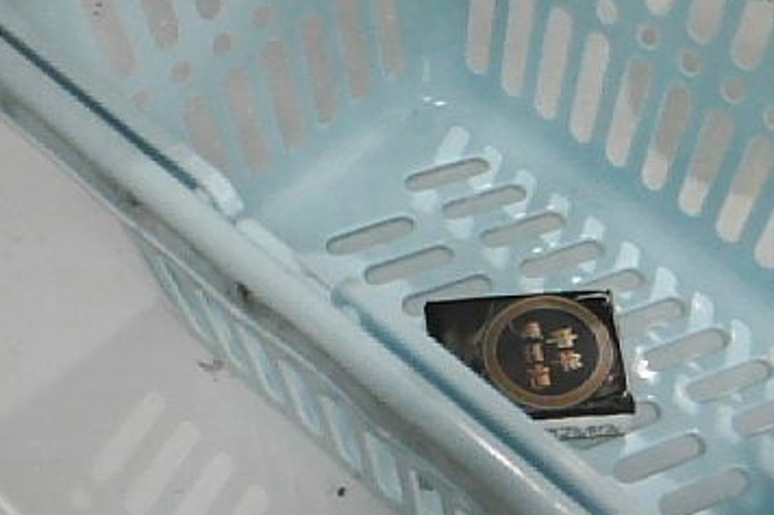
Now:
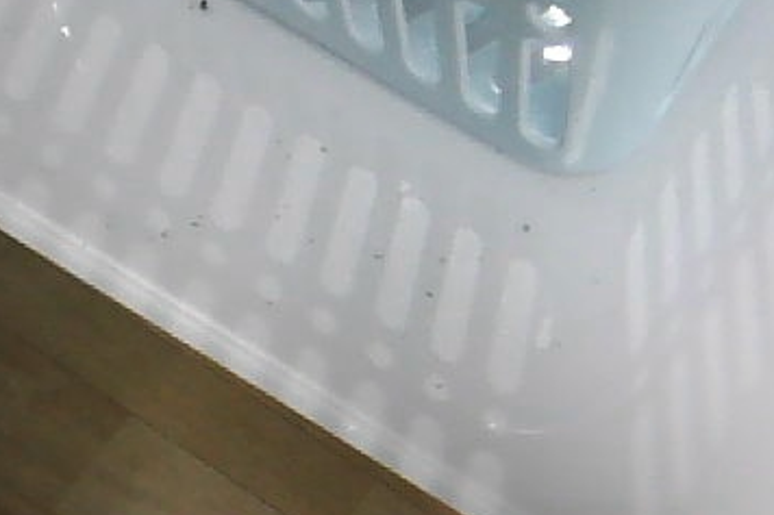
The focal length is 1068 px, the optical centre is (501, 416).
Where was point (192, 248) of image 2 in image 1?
out of view
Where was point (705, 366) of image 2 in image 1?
out of view
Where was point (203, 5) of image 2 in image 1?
[340, 492]
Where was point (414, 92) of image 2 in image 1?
out of view
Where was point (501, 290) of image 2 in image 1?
out of view
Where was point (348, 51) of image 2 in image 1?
out of view
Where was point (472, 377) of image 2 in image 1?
out of view
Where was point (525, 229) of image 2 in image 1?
out of view
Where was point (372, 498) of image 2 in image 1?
out of view
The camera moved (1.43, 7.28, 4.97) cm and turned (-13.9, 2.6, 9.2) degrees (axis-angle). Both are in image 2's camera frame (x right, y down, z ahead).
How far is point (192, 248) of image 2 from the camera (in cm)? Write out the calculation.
Same point in image 1: out of view, so can't triangulate
Estimated depth ≈ 32.4 cm
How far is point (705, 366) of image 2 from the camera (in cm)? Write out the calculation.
Same point in image 1: out of view, so can't triangulate
Estimated depth ≈ 32.3 cm
